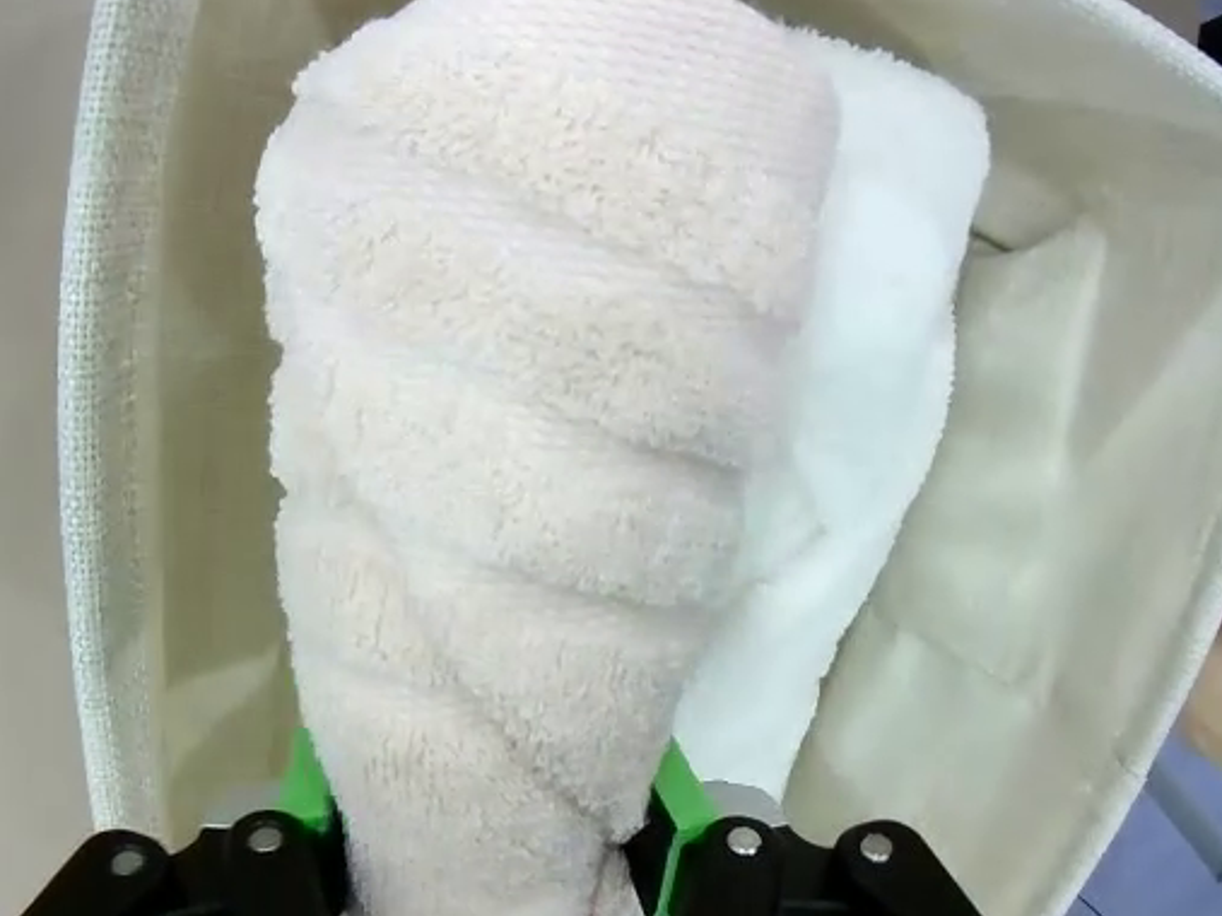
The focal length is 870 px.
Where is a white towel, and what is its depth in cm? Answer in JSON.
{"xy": [541, 189], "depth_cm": 8.8}
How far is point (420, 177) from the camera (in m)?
0.090
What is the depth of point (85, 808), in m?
0.298
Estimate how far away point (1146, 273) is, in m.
0.170
